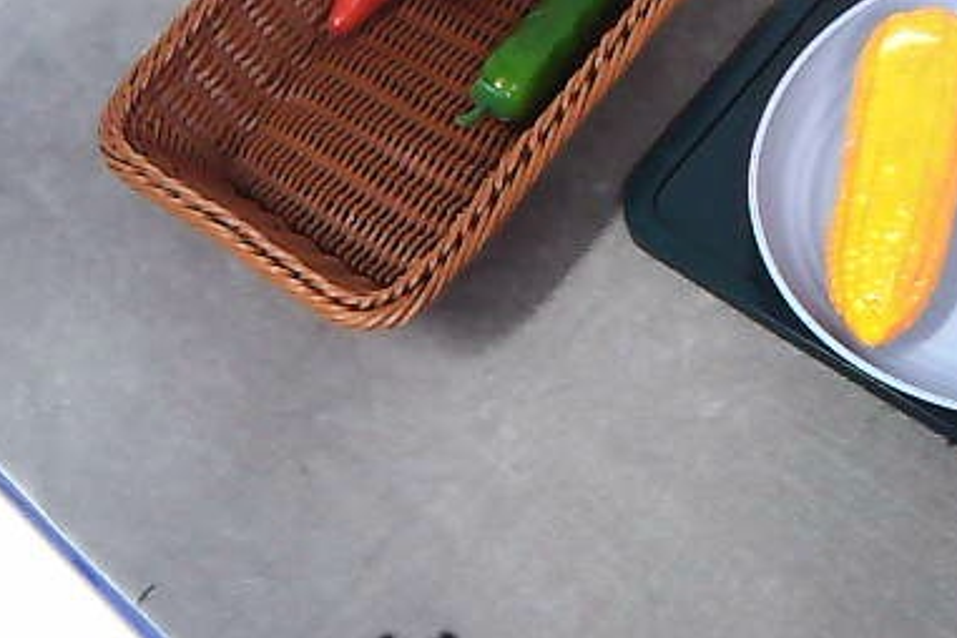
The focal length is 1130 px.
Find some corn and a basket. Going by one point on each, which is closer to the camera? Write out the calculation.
Corn: pixel (920, 74), depth ≈ 42.5 cm
Basket: pixel (310, 149), depth ≈ 53.9 cm
Depths: 42.5 < 53.9
Answer: corn
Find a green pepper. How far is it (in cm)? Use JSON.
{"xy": [528, 66], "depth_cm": 47.8}
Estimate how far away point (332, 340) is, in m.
0.508
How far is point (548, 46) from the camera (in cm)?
48.2
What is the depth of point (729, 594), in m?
0.420
